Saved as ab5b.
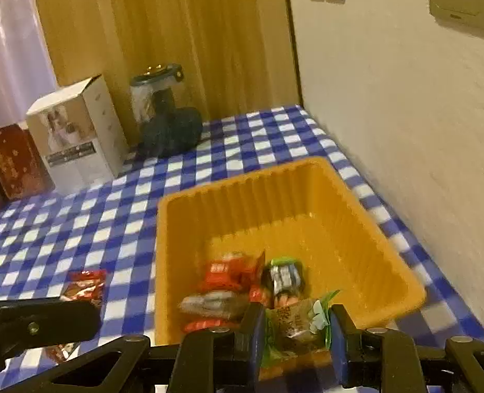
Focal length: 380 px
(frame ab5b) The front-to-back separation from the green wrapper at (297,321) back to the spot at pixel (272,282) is 251 millimeters.
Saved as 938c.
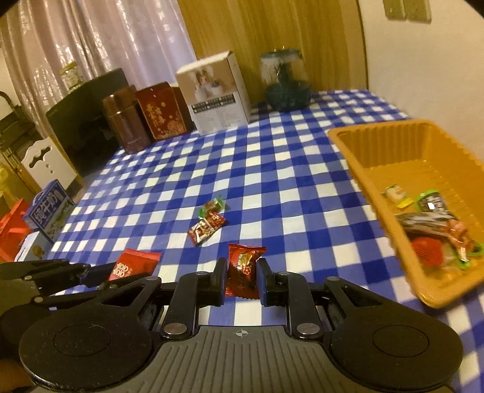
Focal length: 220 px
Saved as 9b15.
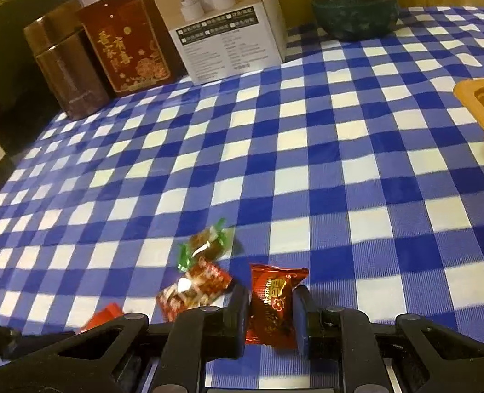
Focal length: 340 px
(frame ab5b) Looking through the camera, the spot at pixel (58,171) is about 706 millimeters away.
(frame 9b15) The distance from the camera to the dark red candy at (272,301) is 136 millimeters.
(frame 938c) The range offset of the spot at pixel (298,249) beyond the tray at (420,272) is 127 millimeters.
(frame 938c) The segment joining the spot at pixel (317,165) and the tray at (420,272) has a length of 260 millimeters.
